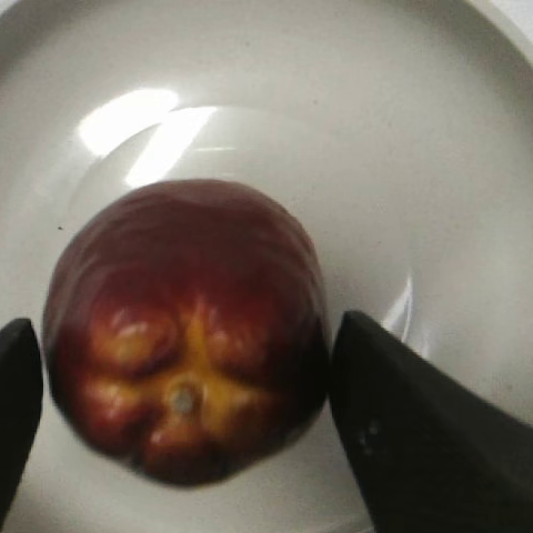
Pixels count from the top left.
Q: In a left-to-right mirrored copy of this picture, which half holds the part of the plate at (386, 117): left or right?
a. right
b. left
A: b
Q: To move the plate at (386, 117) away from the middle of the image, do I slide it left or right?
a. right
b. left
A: a
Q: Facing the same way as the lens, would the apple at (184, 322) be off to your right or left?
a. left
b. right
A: a
